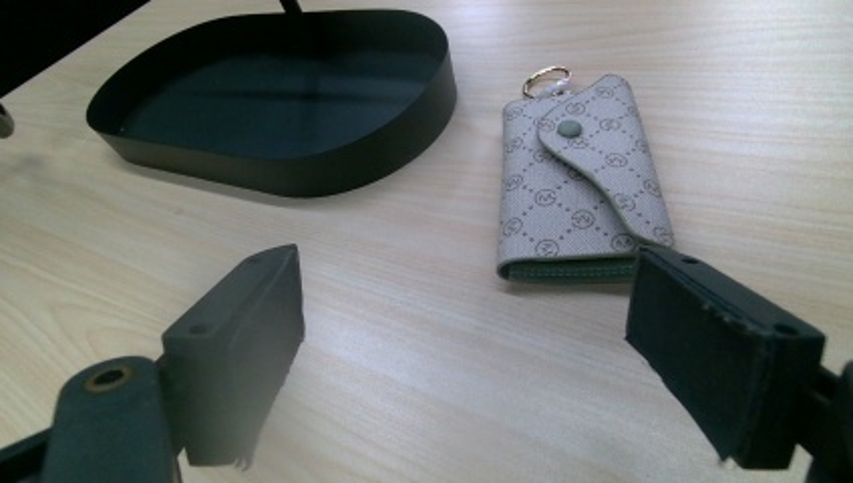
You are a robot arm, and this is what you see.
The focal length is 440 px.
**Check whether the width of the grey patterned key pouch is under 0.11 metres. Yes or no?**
Yes.

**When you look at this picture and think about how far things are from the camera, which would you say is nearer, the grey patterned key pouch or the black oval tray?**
Should be the grey patterned key pouch.

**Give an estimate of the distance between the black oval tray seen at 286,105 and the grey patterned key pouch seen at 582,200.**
My estimate is 0.229 metres.

